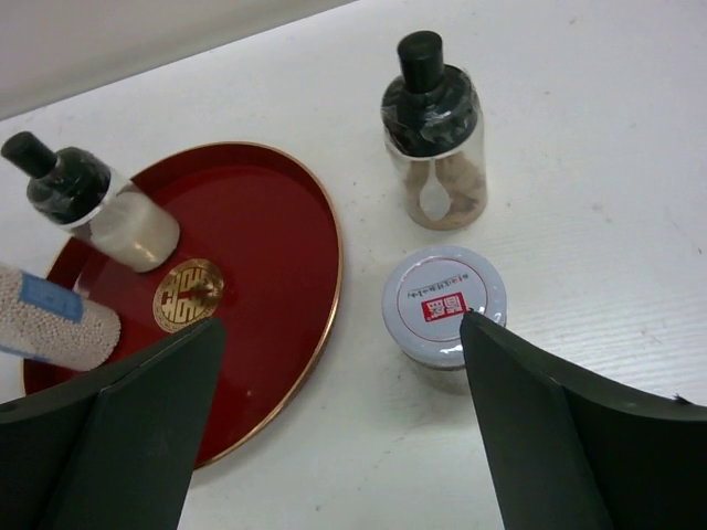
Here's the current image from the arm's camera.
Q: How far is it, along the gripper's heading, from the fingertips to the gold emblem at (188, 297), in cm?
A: 14.4 cm
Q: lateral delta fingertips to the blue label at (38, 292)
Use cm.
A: left by 22.5 cm
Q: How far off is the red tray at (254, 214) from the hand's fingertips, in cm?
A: 27.2 cm
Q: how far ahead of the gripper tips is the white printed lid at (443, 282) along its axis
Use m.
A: 0.053 m
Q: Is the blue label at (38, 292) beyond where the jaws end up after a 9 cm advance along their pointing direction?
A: yep
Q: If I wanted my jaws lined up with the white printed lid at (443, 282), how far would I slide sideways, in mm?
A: right by 49 mm
